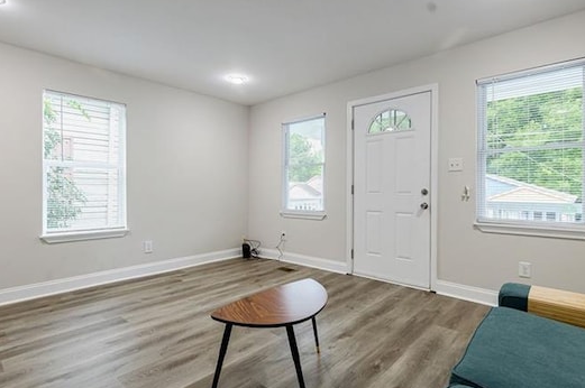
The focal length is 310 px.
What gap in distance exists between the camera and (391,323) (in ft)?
8.24

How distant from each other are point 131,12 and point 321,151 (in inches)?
106

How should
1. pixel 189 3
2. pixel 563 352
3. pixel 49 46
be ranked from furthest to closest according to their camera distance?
pixel 49 46, pixel 189 3, pixel 563 352

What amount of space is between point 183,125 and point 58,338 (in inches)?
117

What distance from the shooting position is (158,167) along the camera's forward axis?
4.08 meters

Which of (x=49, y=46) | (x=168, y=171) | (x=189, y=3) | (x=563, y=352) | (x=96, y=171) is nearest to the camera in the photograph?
(x=563, y=352)

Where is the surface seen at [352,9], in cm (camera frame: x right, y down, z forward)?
(47, -146, 248)

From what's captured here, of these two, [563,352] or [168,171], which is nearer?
[563,352]

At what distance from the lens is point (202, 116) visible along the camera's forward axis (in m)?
4.59

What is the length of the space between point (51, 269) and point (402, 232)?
12.6 feet

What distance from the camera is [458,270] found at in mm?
3146

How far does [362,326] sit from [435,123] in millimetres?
2212

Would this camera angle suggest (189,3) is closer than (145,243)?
Yes

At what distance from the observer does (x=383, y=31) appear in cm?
285

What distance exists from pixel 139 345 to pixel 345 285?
2.18m

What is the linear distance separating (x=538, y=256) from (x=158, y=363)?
3.13 metres

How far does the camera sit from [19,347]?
206 cm

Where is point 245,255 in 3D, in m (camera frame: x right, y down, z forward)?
(-0.77, 0.99, 4.95)

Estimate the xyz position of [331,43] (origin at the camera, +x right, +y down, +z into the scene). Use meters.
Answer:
(0.38, -1.48, 3.06)

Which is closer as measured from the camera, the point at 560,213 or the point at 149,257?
the point at 560,213

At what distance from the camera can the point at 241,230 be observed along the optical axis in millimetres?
5170

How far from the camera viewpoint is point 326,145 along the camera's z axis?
4.26m

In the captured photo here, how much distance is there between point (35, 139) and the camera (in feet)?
10.1
